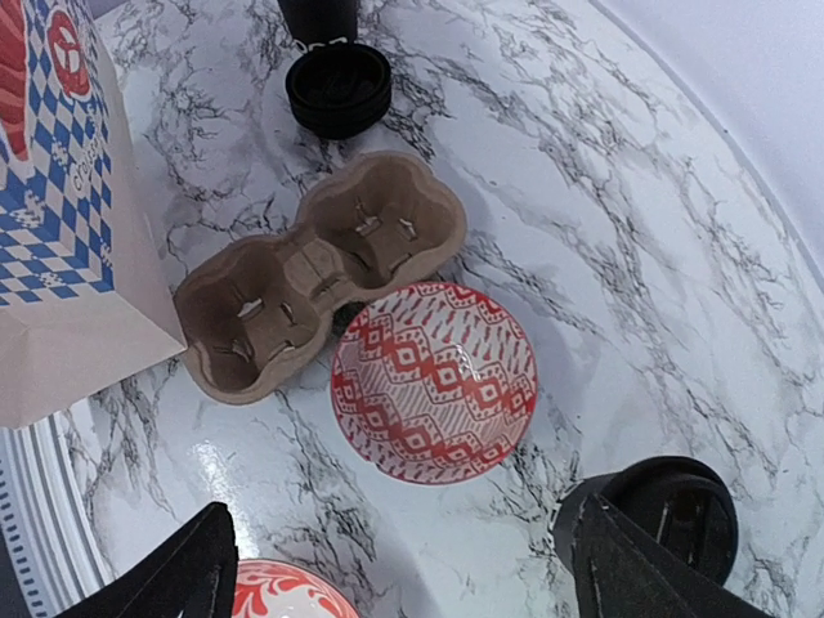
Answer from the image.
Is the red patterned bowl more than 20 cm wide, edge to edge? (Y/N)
N
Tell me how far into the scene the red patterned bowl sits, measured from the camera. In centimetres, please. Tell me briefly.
Around 29.2 cm.
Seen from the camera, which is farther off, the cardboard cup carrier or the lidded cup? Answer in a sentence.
The farther one is the cardboard cup carrier.
